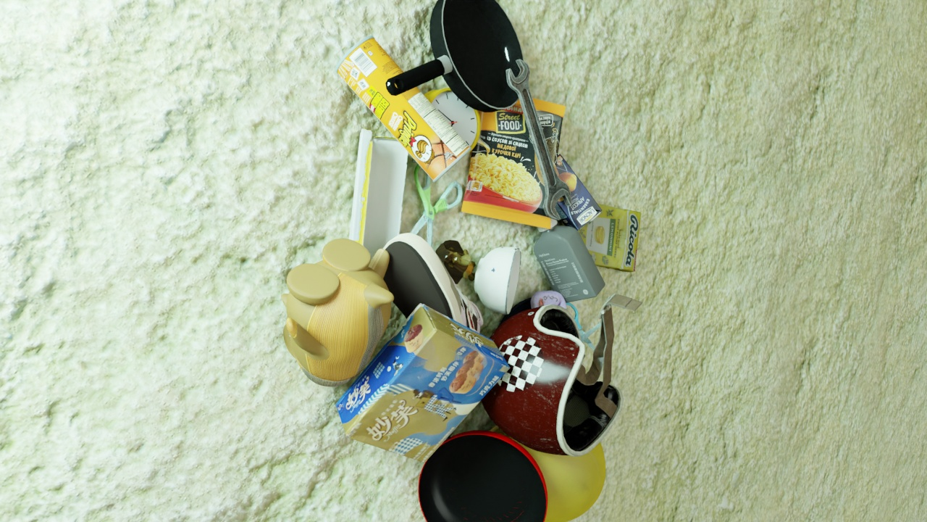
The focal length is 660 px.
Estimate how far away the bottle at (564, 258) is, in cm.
118.9
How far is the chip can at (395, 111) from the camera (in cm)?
97.3
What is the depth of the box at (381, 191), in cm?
98.2
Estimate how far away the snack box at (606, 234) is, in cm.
127.3
